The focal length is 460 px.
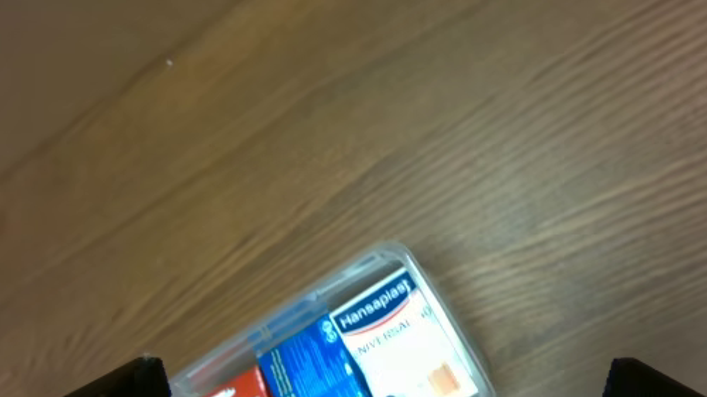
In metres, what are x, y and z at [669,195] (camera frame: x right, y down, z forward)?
(0.237, -0.002, 0.328)

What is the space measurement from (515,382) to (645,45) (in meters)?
0.286

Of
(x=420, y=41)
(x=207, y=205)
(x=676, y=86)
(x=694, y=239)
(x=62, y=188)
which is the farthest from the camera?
(x=62, y=188)

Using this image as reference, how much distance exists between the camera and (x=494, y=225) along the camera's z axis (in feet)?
1.230

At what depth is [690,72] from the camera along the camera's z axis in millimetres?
338

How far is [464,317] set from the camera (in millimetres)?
371

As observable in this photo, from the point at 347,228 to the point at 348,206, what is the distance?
0.020 meters

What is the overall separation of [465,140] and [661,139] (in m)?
0.150

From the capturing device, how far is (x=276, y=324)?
395mm

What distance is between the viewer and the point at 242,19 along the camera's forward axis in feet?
1.716

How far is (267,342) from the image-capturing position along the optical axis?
1.328ft

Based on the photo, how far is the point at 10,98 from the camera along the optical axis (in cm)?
54.3

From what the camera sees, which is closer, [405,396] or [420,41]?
[405,396]

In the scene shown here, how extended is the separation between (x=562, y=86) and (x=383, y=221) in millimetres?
189

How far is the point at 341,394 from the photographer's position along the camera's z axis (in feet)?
1.177

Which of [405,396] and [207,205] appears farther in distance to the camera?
[207,205]

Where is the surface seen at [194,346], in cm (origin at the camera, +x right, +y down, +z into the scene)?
(-16.1, 15.1, 46.9)

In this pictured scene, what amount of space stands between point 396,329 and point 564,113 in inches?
8.73

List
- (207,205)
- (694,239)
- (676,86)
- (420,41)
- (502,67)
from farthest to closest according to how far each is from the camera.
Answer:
(207,205) → (420,41) → (502,67) → (676,86) → (694,239)

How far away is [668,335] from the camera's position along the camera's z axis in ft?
1.026

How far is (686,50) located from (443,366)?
306mm

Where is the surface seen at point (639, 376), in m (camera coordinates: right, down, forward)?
(0.052, 0.032, 0.078)
